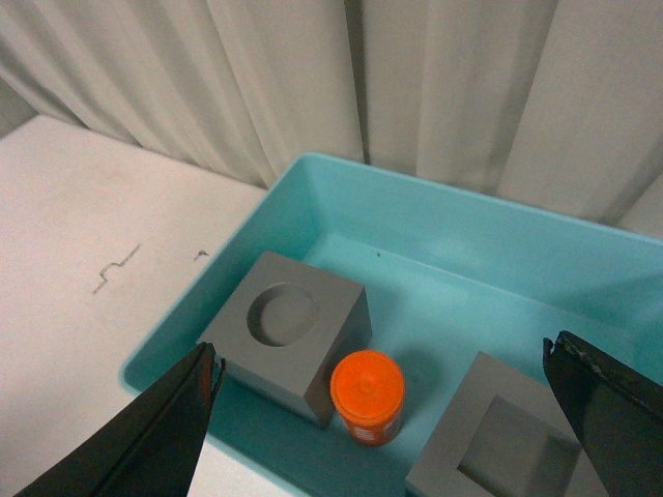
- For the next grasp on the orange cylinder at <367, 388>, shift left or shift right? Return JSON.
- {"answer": "right"}
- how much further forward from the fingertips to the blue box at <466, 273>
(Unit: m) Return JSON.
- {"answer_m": 0.246}
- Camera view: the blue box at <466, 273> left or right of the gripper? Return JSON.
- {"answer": "right"}
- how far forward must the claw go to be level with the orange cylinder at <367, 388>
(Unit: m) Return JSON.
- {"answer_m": 0.102}
